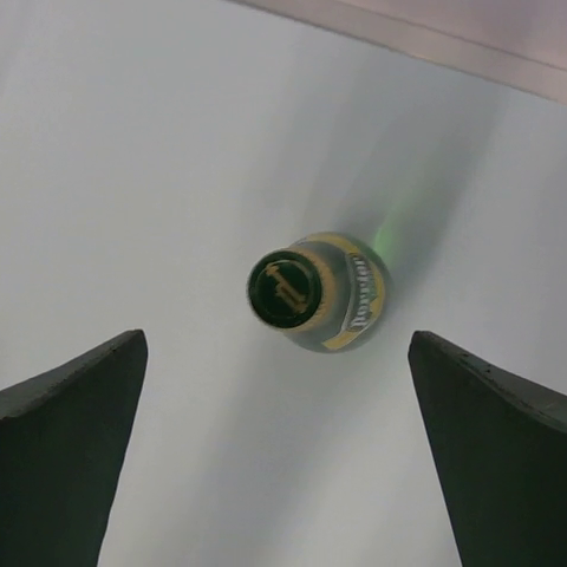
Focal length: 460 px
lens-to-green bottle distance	14.8 cm
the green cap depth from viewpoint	15.0 cm
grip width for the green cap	2.5 cm
